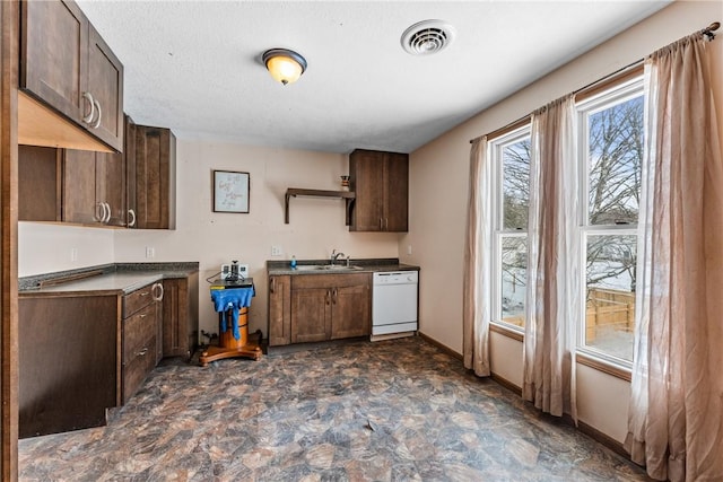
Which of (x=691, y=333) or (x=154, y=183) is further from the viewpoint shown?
(x=154, y=183)

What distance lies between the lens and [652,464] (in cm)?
155

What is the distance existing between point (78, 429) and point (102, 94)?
6.88ft

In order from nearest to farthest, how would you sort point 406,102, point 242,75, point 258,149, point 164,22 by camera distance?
point 164,22
point 242,75
point 406,102
point 258,149

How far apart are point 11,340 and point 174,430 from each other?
1621 mm

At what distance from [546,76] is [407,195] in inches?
87.1

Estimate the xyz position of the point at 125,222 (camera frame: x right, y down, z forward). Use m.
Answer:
(-2.26, -0.17, 2.98)

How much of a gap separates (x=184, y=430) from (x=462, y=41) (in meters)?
3.00

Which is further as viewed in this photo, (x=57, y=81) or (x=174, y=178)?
(x=174, y=178)

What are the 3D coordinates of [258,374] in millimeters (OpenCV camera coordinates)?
(-964, 1243, 2896)

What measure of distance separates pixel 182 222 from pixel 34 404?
2.11 metres

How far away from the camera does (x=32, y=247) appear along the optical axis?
2.15 metres

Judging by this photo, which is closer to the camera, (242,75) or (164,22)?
(164,22)

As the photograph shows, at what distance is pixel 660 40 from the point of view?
5.28 feet

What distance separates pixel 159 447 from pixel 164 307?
1488 mm

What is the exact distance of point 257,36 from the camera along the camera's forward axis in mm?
1819

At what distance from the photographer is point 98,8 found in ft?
5.24

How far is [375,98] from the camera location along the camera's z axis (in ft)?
8.52

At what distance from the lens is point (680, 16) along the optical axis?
153 centimetres

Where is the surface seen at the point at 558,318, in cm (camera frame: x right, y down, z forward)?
(130, 52, 205)

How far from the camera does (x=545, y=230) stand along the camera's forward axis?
2.14 meters

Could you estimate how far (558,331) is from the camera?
2055mm

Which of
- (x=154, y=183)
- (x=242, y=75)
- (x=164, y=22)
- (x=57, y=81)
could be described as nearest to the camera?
(x=57, y=81)
